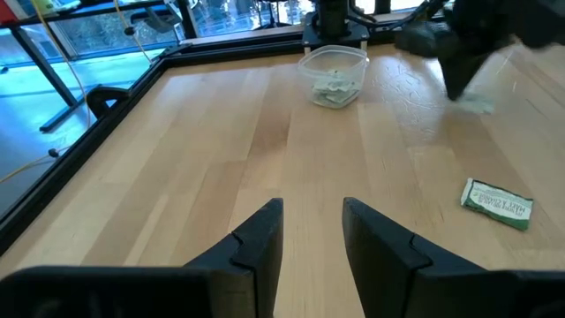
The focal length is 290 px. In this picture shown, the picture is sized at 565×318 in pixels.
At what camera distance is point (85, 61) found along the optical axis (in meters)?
3.56

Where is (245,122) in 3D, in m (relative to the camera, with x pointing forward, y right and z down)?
(0.428, -0.059, -0.059)

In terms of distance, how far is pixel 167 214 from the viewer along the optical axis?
12.30 inches

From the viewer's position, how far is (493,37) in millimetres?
290

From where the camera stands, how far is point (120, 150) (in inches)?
16.69

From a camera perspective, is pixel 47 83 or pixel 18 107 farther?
pixel 47 83

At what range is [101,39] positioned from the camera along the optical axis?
330.9 centimetres

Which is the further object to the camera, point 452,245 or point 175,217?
point 175,217

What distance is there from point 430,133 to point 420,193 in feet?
0.33

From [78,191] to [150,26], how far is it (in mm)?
3105

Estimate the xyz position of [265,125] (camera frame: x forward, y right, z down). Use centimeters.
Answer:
(41.1, -2.9, -5.2)

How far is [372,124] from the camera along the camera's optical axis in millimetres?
374

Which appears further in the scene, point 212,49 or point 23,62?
point 23,62

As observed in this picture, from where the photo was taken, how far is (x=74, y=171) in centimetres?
39.8

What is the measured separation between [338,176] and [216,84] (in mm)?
337

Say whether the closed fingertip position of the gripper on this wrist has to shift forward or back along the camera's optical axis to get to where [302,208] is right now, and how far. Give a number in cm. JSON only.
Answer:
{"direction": "forward", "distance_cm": 18.1}

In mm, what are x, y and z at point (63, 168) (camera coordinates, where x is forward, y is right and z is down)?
(390, -307, 9)

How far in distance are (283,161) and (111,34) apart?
3832 millimetres

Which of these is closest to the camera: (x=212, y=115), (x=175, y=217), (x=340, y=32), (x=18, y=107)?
(x=175, y=217)

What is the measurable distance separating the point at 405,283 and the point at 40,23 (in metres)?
2.58

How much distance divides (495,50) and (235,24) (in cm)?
317.0

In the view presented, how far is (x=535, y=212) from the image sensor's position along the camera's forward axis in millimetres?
248

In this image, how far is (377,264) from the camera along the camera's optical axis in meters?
0.08

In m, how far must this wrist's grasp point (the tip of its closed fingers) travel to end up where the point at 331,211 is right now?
0.18

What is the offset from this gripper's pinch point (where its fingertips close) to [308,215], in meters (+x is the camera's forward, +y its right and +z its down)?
(0.173, 0.013, 0.034)

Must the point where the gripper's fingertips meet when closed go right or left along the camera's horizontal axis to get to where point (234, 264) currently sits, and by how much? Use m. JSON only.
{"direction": "left", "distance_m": 0.021}

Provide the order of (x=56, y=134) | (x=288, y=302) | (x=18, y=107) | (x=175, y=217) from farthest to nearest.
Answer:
(x=18, y=107)
(x=56, y=134)
(x=175, y=217)
(x=288, y=302)
